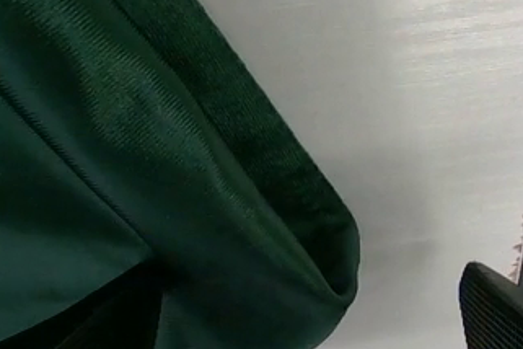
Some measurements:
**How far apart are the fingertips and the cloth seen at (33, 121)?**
6.8cm

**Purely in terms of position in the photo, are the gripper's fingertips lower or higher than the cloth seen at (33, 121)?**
lower

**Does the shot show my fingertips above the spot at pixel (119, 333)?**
yes

